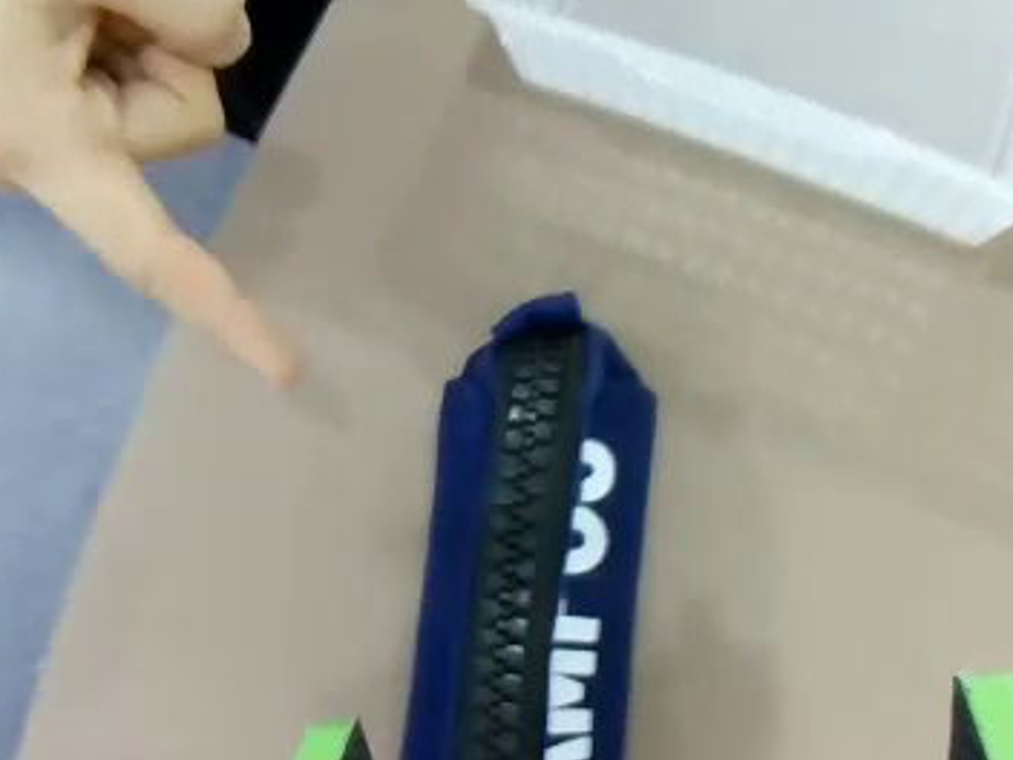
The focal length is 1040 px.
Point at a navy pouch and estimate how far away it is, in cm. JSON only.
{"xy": [516, 729], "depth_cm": 27.1}
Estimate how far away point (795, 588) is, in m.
0.37
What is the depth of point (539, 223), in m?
0.39
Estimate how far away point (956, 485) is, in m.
0.37
